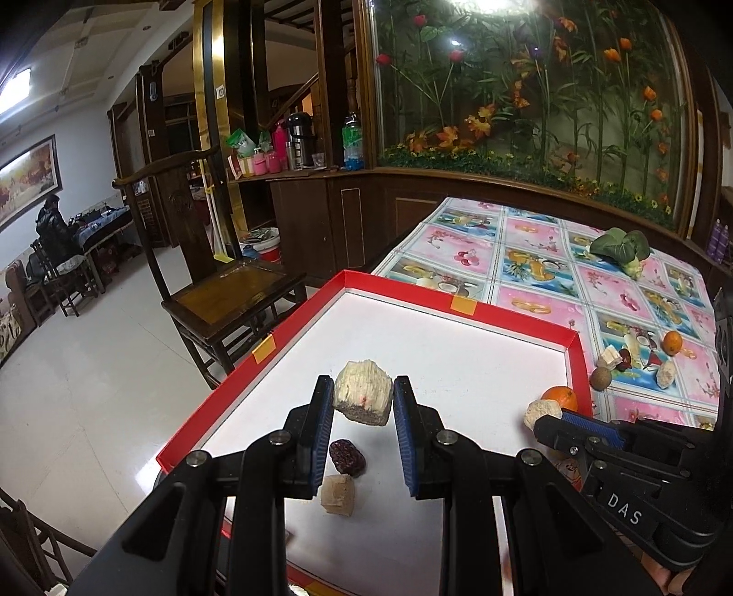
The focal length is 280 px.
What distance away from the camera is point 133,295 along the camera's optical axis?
6.488 feet

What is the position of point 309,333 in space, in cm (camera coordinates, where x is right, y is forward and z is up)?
(-5.2, 26.3, -2.2)

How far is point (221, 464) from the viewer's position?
0.069 metres

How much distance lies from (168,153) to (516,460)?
3831mm

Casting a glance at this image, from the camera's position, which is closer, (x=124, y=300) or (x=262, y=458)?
(x=262, y=458)

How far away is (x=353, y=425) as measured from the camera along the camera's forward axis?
0.611 ft

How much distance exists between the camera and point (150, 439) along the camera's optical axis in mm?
896

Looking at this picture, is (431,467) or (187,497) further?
(431,467)

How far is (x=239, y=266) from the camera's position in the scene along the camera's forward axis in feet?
3.449

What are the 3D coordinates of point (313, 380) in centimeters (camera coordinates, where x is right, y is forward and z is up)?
(-4.0, 21.9, -5.6)

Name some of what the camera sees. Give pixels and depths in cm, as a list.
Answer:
- date (346,457): 15.1 cm

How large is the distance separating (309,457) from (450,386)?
0.164m

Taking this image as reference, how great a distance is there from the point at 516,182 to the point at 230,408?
4.543 ft

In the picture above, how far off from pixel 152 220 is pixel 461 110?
3.562 metres

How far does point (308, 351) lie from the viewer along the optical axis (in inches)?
9.65

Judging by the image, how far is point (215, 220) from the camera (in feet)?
5.564

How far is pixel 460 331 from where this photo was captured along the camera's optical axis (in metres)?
0.265

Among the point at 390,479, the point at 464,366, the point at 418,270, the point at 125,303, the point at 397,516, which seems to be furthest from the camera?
the point at 125,303
